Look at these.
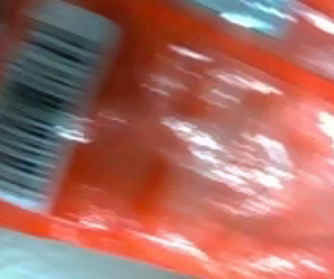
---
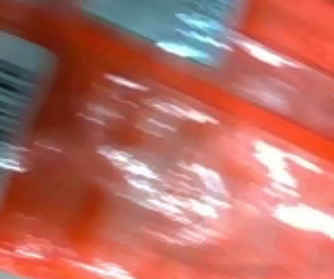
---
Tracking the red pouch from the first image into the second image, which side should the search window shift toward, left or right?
left
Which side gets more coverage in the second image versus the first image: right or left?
right
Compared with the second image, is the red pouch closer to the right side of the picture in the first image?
yes
